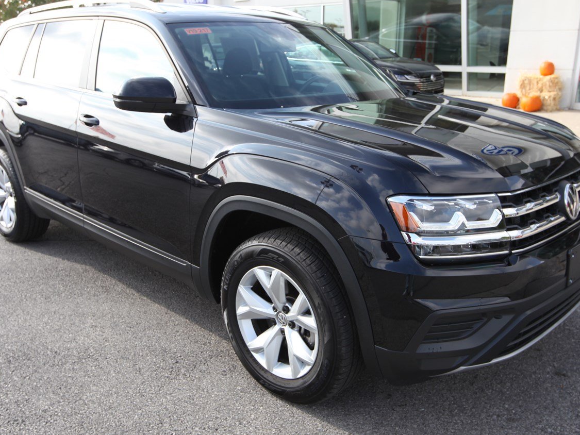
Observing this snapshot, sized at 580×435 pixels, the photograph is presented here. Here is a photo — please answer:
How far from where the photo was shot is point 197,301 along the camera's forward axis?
394 cm

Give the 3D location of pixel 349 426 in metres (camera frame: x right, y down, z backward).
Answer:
(0.27, 0.94, -2.67)

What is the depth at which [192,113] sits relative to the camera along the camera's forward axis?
303 centimetres

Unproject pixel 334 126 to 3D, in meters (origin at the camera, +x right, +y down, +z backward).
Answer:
(0.21, -0.43, -2.79)

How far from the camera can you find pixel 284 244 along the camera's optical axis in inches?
102

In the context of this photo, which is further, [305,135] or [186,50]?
[186,50]

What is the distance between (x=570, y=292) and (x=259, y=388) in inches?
60.6

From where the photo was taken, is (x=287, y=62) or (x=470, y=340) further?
(x=287, y=62)

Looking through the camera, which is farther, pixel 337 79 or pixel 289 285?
pixel 337 79

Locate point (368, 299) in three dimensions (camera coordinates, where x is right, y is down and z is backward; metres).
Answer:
(0.31, 0.33, -2.35)

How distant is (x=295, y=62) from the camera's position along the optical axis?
3615 millimetres

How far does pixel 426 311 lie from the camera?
2259 millimetres

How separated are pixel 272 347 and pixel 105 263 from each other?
226 cm

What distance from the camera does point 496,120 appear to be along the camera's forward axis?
10.5ft

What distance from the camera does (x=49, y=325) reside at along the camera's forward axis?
3.58 meters

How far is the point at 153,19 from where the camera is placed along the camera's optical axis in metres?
3.39

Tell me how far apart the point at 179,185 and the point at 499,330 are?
1688mm

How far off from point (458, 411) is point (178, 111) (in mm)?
2028

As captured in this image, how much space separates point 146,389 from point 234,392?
17.4 inches

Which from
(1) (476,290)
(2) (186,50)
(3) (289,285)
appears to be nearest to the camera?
(1) (476,290)

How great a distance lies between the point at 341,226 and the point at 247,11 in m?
2.23

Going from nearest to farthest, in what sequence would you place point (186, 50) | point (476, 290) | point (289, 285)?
point (476, 290) → point (289, 285) → point (186, 50)

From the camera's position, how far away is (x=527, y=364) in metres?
3.15
